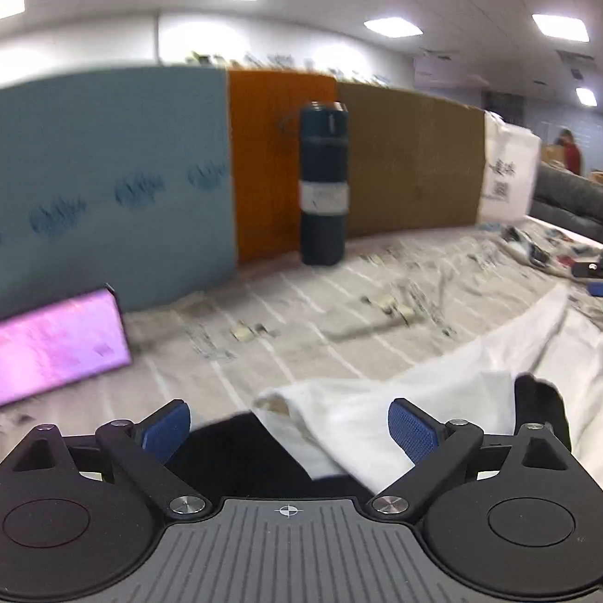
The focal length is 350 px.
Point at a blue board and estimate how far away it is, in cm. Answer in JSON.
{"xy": [71, 186], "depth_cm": 23.9}
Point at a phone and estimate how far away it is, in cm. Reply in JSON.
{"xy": [43, 346], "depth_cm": 23.3}
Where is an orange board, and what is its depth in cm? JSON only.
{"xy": [271, 167], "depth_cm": 44.0}
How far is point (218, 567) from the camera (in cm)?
4.4
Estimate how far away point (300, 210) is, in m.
0.45
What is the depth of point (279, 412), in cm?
20.5
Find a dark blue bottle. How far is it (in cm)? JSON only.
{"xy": [322, 186], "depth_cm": 41.6}
